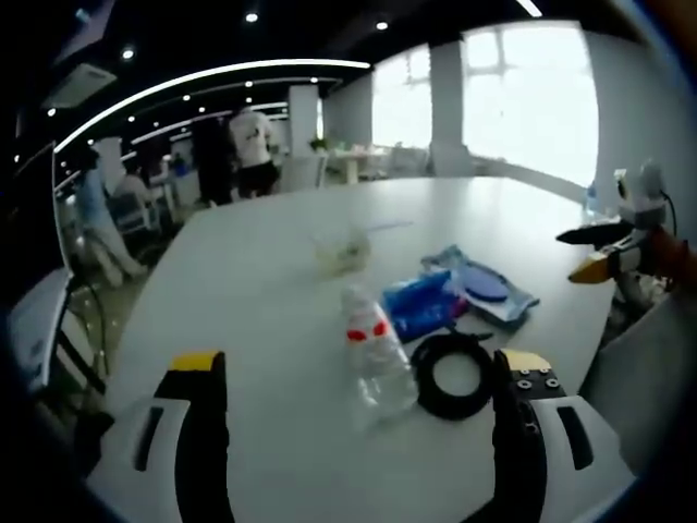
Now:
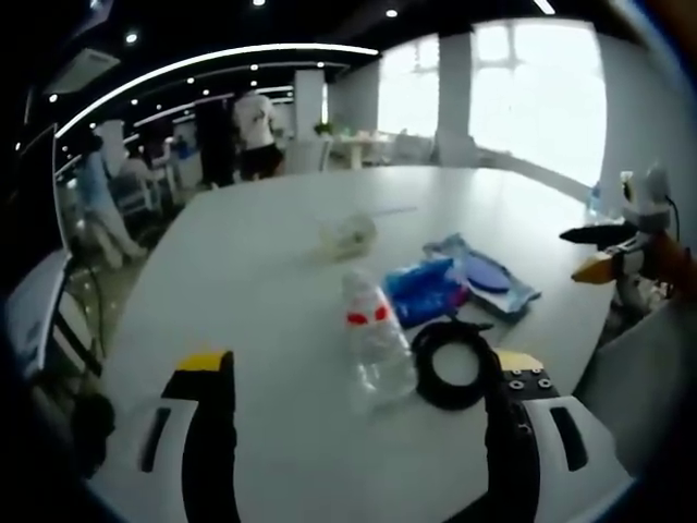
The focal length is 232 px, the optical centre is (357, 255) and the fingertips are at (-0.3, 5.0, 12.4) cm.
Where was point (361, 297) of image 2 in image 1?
[359, 314]
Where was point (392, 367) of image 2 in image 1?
[392, 381]
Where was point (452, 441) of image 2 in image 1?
[455, 450]
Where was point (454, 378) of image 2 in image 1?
[455, 389]
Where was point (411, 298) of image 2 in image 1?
[409, 312]
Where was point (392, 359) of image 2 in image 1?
[392, 373]
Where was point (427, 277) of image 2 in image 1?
[425, 290]
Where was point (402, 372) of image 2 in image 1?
[403, 385]
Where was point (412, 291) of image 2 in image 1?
[410, 305]
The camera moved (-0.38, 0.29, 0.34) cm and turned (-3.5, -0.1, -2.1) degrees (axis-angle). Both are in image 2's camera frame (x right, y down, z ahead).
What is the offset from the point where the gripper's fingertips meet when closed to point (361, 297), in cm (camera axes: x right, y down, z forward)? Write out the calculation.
Same point in image 1: (359, 314)
Lens distortion: small
With the camera's turn undone = (359, 314) rotated by (3.5, 0.1, 2.1) degrees = (357, 299)
Shift in x = 357 - 361 = -4 px, too small to triangulate
Estimated depth ≈ 24.7 cm
Right of the camera = (x - centre x) × depth / focal length = (361 - 357) × 24.7 / 232 = 0.4 cm
Down from the camera = (y - centre y) × depth / focal length = (297 - 255) × 24.7 / 232 = 4.5 cm
Offset = (right, down, depth) - fingertips = (0.4, 4.5, 24.7) - (-0.3, 5.0, 12.4) = (0.7, -0.5, 12.3) cm
Between the fingers? no
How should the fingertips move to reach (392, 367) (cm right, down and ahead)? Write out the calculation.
Same point in image 1: (392, 381)
Lens distortion: too large to triangulate
Estimated depth ≈ 20.9 cm
Right of the camera ≈ 3.4 cm
Down from the camera ≈ 11.1 cm
Offset = (right, down, depth) - fingertips = (3.4, 11.1, 20.9) - (-0.3, 5.0, 12.4) = (3.7, 6.1, 8.5) cm
Between the fingers? no
